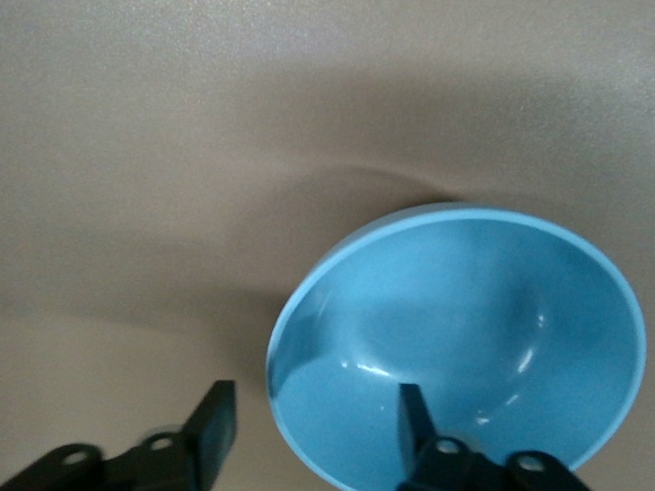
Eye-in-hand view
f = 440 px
Can you tell if the point at [194, 88] is more than 7 cm away from the camera? (Y/N)
Y

What's the depth to the point at [525, 52]? (in cm)
Depth: 16 cm.

please estimate depth for the point at [70, 205]
(in cm)
Roughly 19 cm.

I need the actual distance from the point at [263, 464] to the point at [38, 403], not the on-screen one. (in cm)
That's roughly 13 cm.

